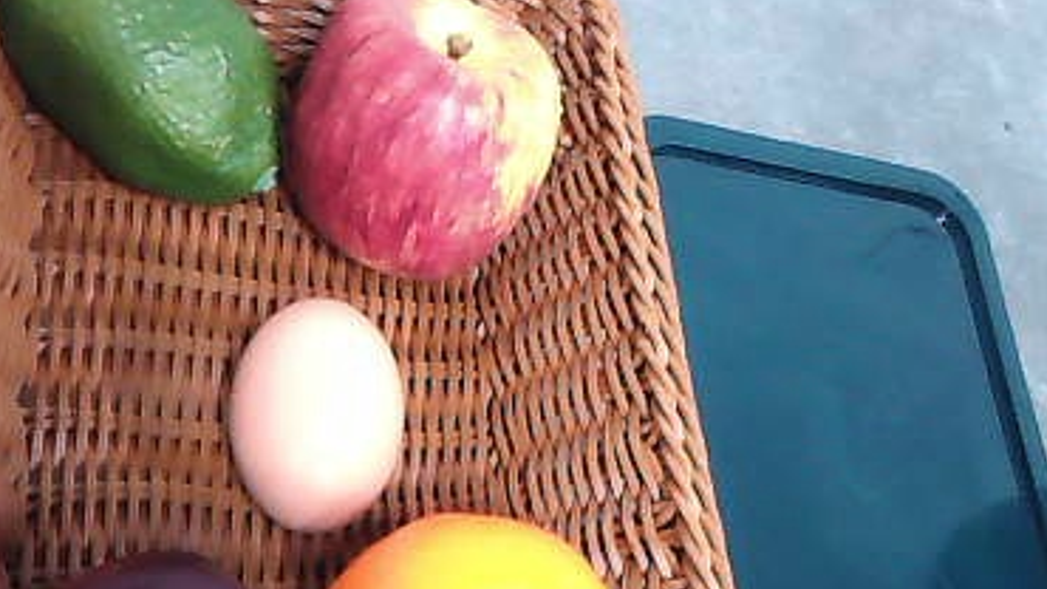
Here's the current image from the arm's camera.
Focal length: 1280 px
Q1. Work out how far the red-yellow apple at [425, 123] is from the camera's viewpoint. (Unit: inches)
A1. 12.6 in

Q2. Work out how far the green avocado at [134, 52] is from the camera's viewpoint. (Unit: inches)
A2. 12.4 in

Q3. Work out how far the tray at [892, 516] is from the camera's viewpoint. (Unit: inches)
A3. 17.1 in

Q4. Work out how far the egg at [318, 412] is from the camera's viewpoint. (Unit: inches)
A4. 12.1 in

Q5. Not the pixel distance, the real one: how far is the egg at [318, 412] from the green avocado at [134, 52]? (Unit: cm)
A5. 10.0 cm

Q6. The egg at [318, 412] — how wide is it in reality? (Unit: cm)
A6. 4.2 cm

